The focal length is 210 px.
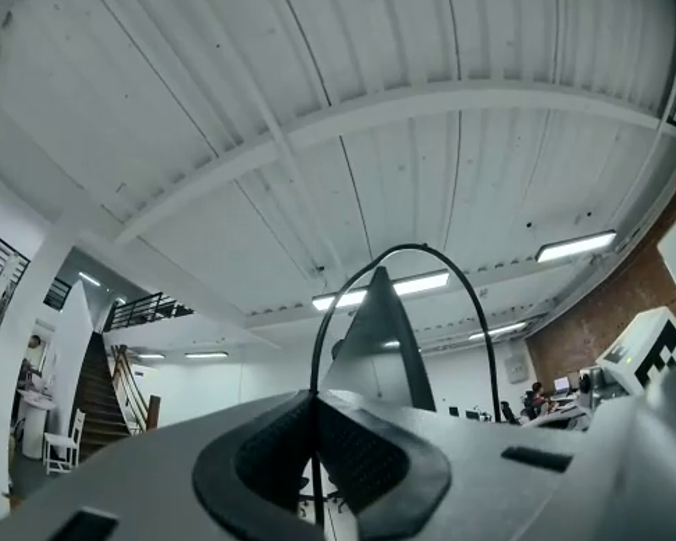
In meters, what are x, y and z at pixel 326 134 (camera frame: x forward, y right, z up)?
(0.920, -0.042, 0.655)

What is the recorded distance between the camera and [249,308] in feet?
8.966

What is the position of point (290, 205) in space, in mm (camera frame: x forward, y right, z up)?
(1478, -342, 483)

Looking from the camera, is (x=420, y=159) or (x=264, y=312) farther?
(x=264, y=312)

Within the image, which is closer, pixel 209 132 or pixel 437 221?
pixel 209 132

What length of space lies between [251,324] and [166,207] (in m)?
2.130

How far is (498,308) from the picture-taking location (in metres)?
3.600

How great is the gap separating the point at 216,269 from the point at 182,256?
0.365 meters

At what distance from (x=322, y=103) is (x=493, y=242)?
2091 mm

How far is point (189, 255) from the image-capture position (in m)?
1.740

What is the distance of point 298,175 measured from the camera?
1.081 m

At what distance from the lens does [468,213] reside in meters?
1.681

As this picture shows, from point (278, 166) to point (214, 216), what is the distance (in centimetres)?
65.9

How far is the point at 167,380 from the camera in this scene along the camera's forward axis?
386.8cm

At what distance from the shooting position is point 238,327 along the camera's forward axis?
2679 mm

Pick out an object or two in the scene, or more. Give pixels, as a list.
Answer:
- thin black cable (409, 246)

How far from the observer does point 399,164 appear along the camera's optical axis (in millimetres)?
1310

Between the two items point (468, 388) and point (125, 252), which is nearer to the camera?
point (125, 252)
